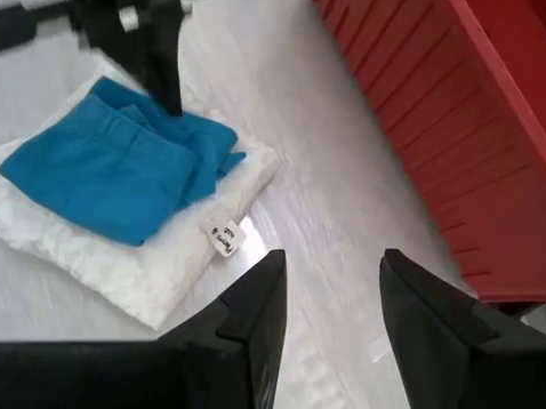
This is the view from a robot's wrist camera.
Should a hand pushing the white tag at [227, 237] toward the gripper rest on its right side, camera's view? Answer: No
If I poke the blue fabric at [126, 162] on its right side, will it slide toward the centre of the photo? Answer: No
